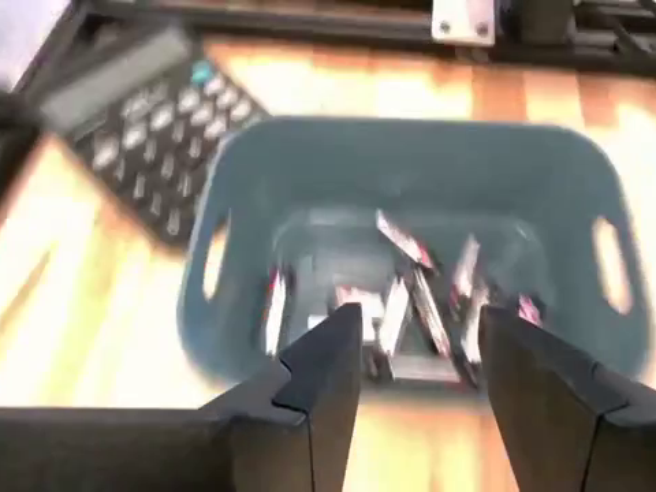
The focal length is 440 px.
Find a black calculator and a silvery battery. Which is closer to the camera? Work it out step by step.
Black calculator: pixel (142, 107), depth ≈ 28.9 cm
Silvery battery: pixel (425, 301), depth ≈ 25.3 cm
Compare the depths: 25.3 < 28.9
Closer: silvery battery
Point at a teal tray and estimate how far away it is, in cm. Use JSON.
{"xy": [513, 183], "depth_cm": 26.8}
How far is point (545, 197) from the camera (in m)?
0.264
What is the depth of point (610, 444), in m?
0.055
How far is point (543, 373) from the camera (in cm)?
7.2
